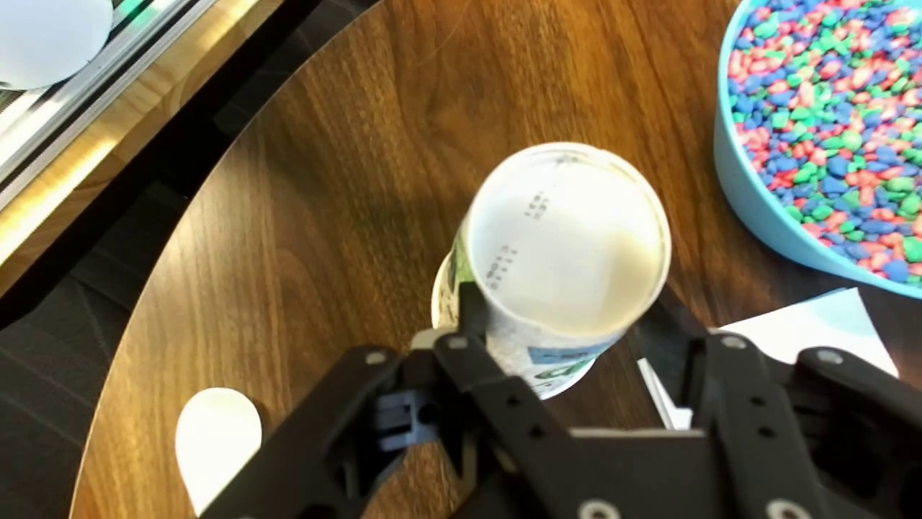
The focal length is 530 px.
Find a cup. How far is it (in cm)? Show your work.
Location: (568, 246)
Edges: (472, 203), (638, 317)
Span in the image = √((638 − 472)² + (317 − 203)²) = 201 px
Actual span ≈ 5.8 cm
Depth = focal length × actual span / span in the image = 530 × 5.8 / 201 = 15.3 cm
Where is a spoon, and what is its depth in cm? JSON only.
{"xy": [217, 440], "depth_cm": 23.5}
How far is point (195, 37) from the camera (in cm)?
54.6
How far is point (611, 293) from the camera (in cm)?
15.4
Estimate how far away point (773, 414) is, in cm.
9.2
